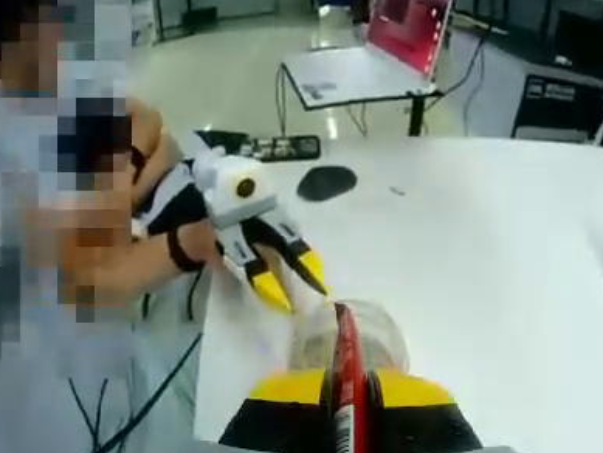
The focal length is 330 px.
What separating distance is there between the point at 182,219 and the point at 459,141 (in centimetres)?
64.1

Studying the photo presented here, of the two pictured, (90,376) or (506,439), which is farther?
(90,376)

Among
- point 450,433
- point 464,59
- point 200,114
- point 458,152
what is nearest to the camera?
point 450,433

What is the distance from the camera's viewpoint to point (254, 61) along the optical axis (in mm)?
3542

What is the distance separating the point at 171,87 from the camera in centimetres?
326.0

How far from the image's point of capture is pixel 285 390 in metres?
0.090

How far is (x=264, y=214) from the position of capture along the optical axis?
14.85 inches

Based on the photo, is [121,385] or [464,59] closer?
[121,385]

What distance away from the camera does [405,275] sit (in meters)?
0.400

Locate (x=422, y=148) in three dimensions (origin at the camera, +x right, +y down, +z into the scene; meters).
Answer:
(0.247, -0.162, 0.630)

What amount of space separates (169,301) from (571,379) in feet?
1.952

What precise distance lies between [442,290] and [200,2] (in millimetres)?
5549

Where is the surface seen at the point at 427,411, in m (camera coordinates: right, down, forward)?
(0.031, 0.049, 0.071)

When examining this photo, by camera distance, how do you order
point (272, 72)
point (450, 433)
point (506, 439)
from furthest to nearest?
1. point (272, 72)
2. point (506, 439)
3. point (450, 433)

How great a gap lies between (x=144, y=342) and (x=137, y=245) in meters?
0.147

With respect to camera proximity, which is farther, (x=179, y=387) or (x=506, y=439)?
(x=179, y=387)

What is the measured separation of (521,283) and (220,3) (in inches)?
215.55

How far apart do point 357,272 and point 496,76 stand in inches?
85.88

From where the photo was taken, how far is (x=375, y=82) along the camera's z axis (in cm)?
58.3

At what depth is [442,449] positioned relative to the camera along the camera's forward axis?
5.5cm

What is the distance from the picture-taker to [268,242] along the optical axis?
0.374m

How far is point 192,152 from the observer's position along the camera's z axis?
2.841ft

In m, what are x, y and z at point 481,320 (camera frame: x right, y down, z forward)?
(0.211, 0.116, 0.339)
